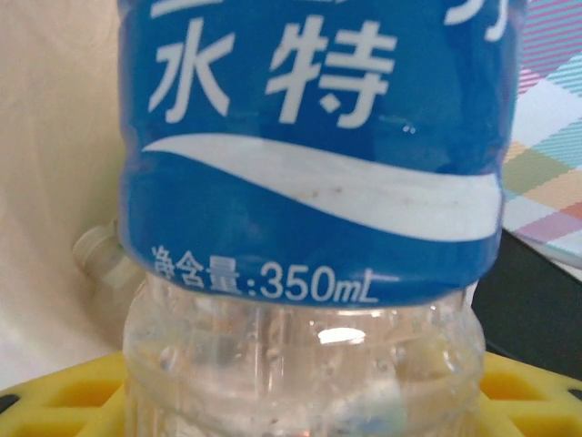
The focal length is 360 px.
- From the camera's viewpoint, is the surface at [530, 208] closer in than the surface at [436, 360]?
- No
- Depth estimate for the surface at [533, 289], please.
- 53.6 centimeters
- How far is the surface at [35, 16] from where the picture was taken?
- 17.3 centimeters
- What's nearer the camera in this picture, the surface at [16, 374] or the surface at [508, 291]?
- The surface at [16, 374]
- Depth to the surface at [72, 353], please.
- 35.4 centimeters
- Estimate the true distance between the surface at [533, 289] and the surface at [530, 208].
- 15.9 centimeters
